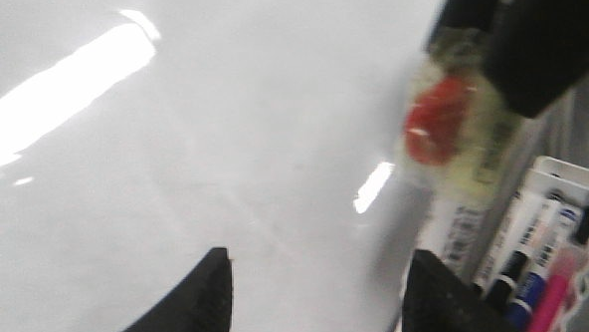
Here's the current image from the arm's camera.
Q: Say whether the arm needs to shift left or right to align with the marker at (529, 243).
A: Right
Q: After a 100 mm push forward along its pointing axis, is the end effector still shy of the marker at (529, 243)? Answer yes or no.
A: Yes
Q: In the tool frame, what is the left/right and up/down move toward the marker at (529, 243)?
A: 186 mm to the right, 158 mm down
